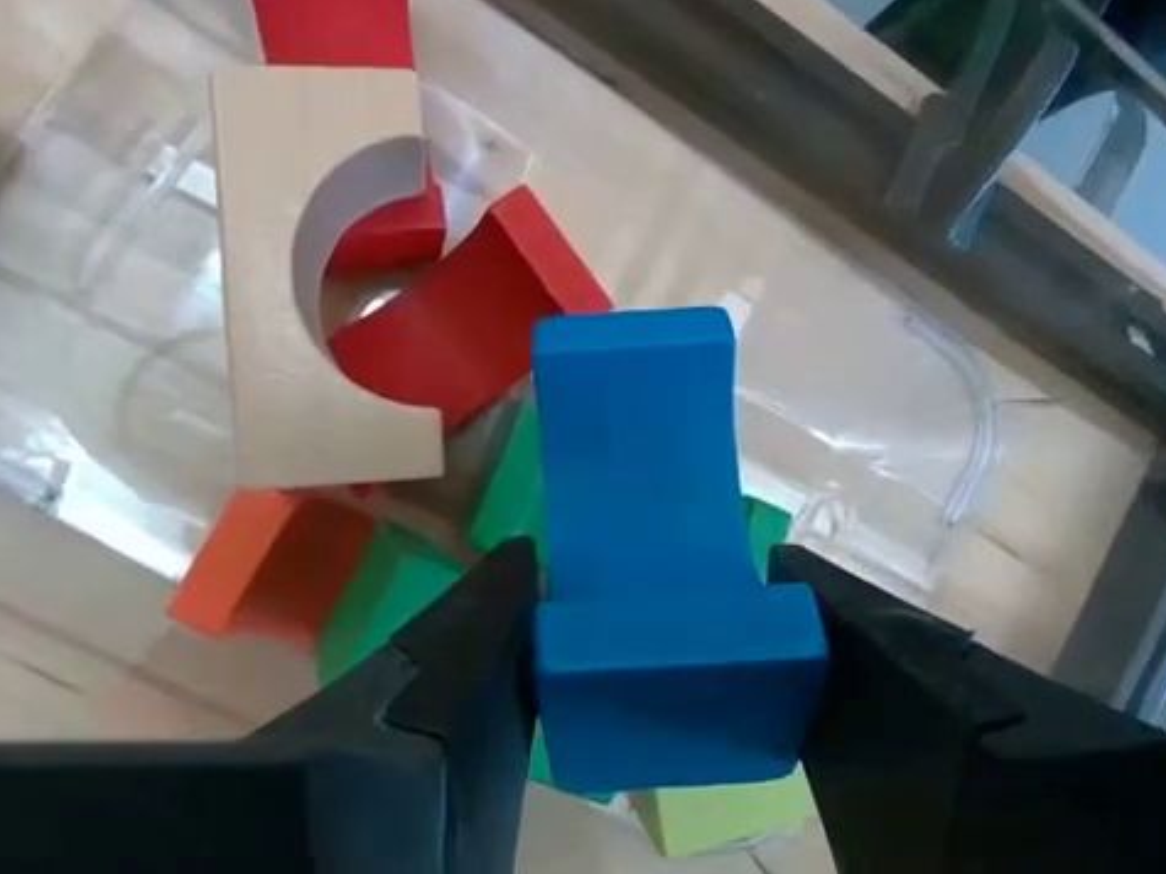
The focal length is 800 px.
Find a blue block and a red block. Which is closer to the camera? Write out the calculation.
Blue block: at (681, 651), depth ≈ 8.0 cm
Red block: at (278, 560), depth ≈ 14.9 cm
Comparison: 8.0 < 14.9
Closer: blue block
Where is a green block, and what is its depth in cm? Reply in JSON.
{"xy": [408, 573], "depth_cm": 13.8}
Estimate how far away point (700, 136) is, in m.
0.193
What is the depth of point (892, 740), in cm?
7.0
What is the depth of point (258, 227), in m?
0.134
